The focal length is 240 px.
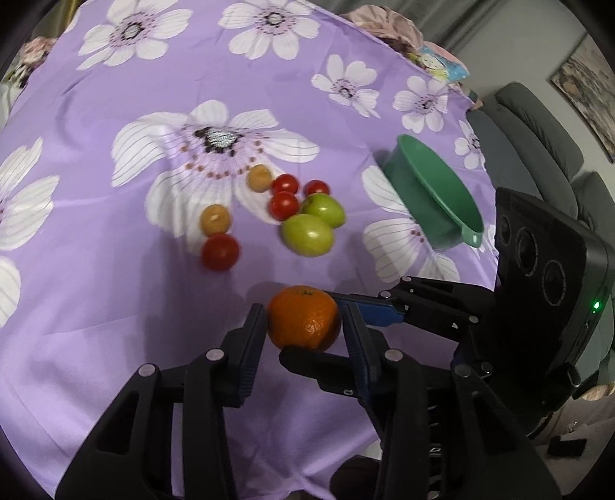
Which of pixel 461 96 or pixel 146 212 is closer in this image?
pixel 146 212

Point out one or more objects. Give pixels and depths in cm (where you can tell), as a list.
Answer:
- mandarin (303,321): 11.1 cm
- green bowl (430,208): 26.8 cm
- flowered purple cloth (95,288)
- tan fruit (216,220): 17.0 cm
- cherry tomato (219,252): 15.9 cm

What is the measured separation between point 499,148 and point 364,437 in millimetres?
1079

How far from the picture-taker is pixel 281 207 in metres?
0.21

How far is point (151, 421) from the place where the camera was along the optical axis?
0.04 meters

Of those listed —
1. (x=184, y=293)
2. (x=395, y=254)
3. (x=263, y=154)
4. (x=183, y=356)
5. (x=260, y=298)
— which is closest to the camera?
(x=183, y=356)

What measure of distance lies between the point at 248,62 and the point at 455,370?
59.6 centimetres

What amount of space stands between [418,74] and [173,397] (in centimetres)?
90.1

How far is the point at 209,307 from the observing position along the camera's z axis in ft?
0.50

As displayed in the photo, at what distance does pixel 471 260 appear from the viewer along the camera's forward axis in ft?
1.30

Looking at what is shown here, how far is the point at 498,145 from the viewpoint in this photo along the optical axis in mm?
669

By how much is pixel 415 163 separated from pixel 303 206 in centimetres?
29.4

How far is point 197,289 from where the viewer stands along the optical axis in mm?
154

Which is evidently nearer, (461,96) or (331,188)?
(331,188)

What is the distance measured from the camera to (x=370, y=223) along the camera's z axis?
279 mm

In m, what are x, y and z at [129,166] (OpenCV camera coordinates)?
(-0.155, -0.073, 0.153)

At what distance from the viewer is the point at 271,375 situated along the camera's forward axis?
0.14 m

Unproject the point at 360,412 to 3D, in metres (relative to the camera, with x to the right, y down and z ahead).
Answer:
(0.041, 0.128, 0.151)
